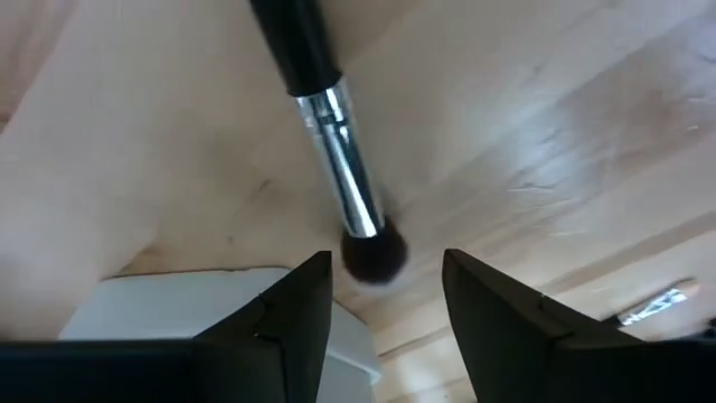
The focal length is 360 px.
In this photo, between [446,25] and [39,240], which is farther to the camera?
[39,240]

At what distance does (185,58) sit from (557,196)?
4.51 inches

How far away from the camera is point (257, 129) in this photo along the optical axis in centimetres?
8.9

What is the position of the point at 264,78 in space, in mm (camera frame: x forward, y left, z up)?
(80, 21, 28)

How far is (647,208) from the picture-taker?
0.130 meters

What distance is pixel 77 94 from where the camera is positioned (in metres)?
0.078

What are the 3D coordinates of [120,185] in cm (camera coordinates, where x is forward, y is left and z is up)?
(9.6, 6.4, 0.5)

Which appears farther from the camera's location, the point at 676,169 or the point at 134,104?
the point at 676,169

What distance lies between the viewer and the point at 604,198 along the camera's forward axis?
123 millimetres

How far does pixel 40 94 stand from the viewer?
7.7 centimetres

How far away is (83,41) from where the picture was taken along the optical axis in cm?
7.1

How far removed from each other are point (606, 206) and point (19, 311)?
0.708 feet

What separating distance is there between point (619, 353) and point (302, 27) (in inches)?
2.78

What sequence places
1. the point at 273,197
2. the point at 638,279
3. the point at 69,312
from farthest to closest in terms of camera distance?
1. the point at 638,279
2. the point at 69,312
3. the point at 273,197

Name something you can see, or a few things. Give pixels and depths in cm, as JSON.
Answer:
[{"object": "dark-handled brush", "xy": [336, 157], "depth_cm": 8.4}]

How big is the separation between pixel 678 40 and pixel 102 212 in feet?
0.508

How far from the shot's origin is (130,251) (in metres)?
0.115

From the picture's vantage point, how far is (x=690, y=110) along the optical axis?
10.0cm
